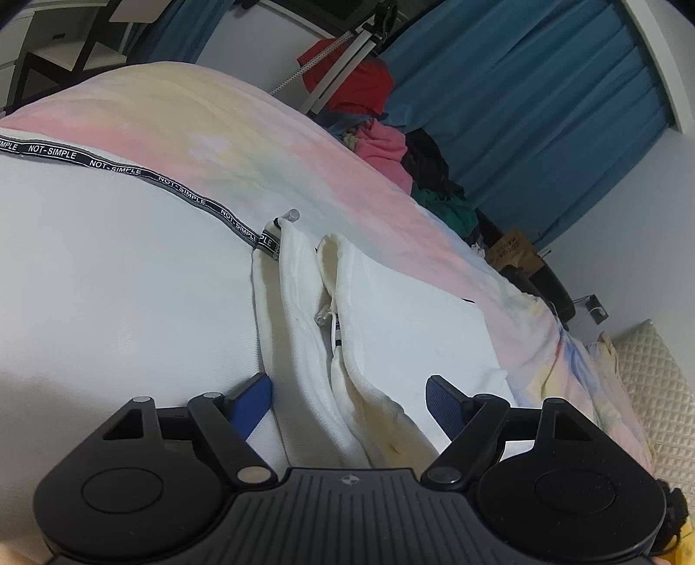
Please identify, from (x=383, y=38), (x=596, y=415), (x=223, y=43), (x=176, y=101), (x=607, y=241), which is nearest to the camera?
(x=176, y=101)

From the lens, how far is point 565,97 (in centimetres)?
129.2

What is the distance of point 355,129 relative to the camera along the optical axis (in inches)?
52.58

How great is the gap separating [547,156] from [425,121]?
2.697 feet

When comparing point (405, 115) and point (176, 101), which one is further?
point (405, 115)

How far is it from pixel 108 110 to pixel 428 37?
1.56 meters

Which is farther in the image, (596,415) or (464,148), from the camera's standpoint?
(464,148)

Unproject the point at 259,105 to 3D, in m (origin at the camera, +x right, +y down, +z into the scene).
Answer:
(-0.146, -0.325, 0.454)

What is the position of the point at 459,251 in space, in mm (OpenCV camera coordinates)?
(260, -117, 723)

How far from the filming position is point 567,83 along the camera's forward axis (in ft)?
4.02

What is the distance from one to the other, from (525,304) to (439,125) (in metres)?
1.16

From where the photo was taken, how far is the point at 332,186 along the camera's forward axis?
18.10 inches

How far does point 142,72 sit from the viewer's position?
0.32 meters

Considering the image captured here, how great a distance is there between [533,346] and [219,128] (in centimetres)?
81.0

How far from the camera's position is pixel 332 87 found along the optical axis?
43.33 inches

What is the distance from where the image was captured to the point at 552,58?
114.0cm

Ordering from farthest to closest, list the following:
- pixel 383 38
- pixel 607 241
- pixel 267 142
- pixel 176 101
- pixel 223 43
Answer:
1. pixel 607 241
2. pixel 223 43
3. pixel 383 38
4. pixel 267 142
5. pixel 176 101

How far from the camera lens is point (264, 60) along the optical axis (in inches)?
49.95

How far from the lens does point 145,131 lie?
25.4cm

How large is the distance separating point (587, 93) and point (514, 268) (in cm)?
128.9

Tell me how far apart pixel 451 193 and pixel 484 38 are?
0.90 meters

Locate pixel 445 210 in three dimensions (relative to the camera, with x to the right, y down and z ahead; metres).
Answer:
(0.425, -0.397, 1.328)

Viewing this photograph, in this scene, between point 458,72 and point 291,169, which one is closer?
point 291,169
